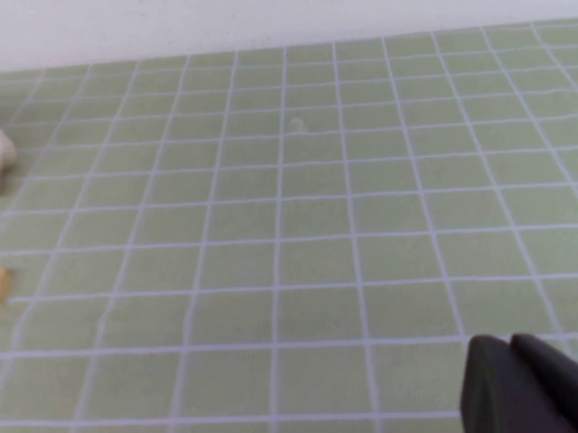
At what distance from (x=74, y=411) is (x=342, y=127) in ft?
0.895

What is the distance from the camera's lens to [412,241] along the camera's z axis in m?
0.333

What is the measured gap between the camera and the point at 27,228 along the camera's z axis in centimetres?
35.1

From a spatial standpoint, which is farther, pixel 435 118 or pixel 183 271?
pixel 435 118

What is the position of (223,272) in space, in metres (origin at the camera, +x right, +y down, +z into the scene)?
(-0.034, 0.030, 0.319)

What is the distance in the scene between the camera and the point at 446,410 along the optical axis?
9.97 inches

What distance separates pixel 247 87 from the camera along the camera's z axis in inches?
18.53

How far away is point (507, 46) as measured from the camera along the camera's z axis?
1.659ft

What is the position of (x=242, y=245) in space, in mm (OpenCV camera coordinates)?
(-24, 14, 334)

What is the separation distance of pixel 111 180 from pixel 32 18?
243 mm

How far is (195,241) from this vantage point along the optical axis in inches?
13.33

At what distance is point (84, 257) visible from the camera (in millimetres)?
331

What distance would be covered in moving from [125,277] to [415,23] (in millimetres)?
385

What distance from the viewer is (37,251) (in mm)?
336

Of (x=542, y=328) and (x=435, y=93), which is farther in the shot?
(x=435, y=93)

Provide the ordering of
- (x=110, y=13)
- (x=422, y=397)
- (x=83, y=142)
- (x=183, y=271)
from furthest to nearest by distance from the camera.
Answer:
(x=110, y=13), (x=83, y=142), (x=183, y=271), (x=422, y=397)

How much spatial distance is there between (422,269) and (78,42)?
0.408m

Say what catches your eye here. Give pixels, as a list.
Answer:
- eraser (4,282)
- pencil case (4,149)
